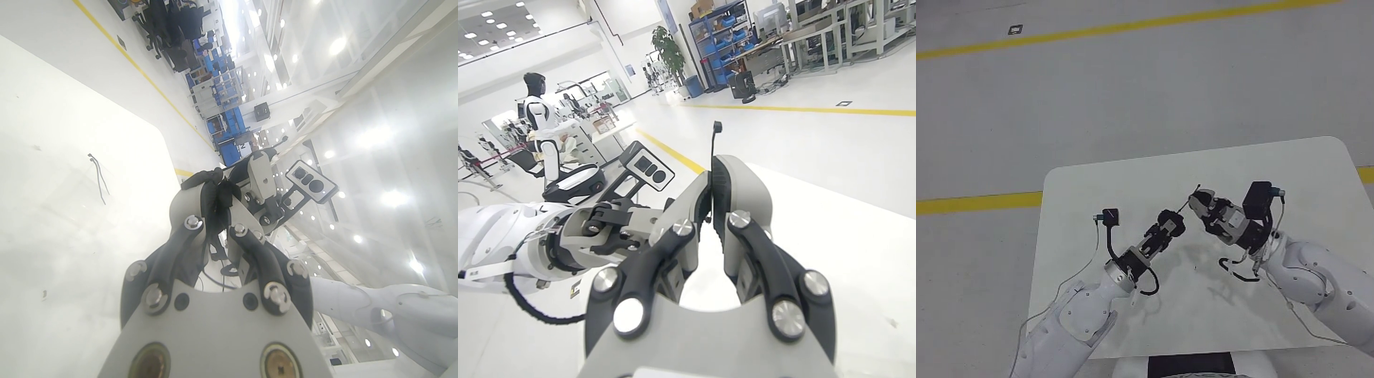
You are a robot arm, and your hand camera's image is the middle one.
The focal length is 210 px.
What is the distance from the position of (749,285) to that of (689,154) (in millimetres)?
2636

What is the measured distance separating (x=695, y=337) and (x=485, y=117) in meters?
7.223

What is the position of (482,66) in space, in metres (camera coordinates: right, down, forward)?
(-4.567, -2.790, 5.031)

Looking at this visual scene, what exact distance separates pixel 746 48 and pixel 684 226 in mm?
4758

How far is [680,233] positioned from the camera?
87mm

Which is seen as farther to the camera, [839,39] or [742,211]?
[839,39]

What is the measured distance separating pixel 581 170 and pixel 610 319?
3.163 meters

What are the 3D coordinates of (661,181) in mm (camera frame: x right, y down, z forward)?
(-33, -13, 286)

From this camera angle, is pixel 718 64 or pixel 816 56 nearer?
pixel 816 56

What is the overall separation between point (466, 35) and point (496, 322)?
20.890 ft

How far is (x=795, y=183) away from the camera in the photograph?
1.729 feet

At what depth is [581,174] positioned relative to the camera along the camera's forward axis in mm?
2843

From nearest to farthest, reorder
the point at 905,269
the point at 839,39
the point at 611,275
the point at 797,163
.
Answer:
the point at 611,275 < the point at 905,269 < the point at 797,163 < the point at 839,39

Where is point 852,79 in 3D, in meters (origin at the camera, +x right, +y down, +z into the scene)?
(2.124, -1.403, 2.320)

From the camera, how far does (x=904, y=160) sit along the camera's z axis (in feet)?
3.874

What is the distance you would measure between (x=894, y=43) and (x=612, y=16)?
632.5 cm

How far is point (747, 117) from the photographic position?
2.813 meters

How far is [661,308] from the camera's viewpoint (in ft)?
0.217

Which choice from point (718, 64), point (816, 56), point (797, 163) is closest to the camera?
point (797, 163)

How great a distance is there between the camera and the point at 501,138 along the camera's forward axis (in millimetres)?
5539

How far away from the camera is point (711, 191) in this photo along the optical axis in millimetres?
120

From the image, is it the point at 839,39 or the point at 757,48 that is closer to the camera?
the point at 839,39

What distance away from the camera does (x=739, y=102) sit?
11.203 feet
